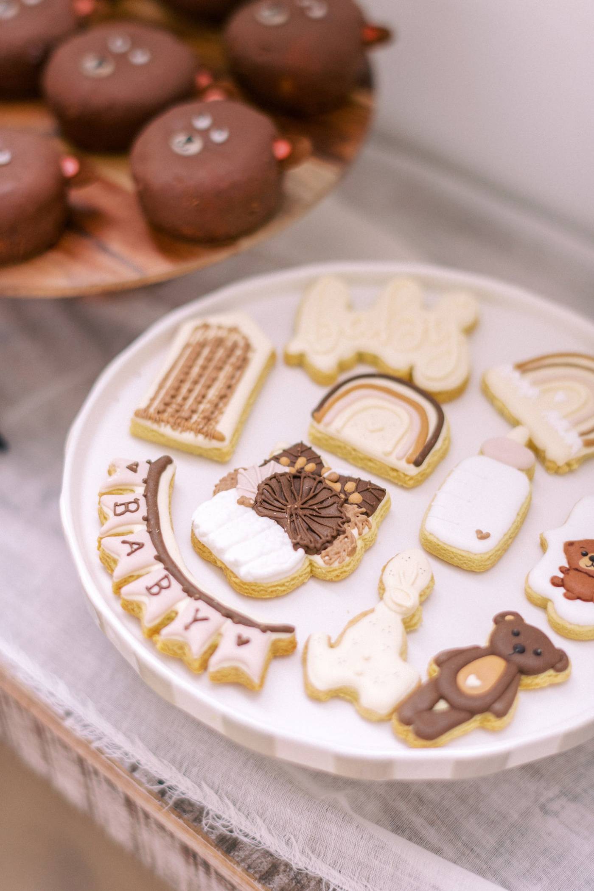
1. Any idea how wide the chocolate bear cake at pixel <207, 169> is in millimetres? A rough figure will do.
69 mm.
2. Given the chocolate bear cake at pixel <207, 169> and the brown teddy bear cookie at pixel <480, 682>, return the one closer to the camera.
The brown teddy bear cookie.
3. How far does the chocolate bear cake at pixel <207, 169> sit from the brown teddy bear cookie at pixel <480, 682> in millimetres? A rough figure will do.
274 mm.
